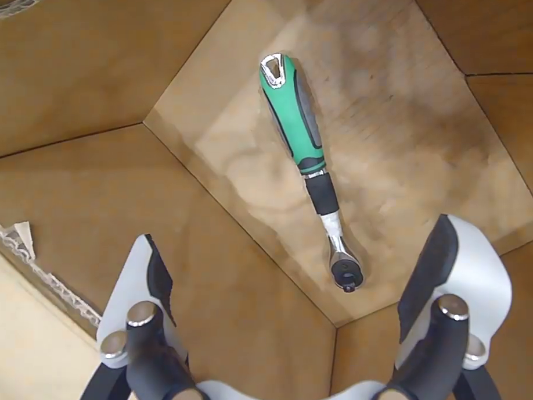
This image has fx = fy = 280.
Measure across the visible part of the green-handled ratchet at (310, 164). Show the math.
Physical size ~ 20.8 cm
Opposite edges: (272, 53), (354, 289)
Apparent size = sqrt((354 - 272)**2 + (289 - 53)**2) = 250 px
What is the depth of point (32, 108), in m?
0.135
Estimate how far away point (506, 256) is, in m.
0.241
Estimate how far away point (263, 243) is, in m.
0.284
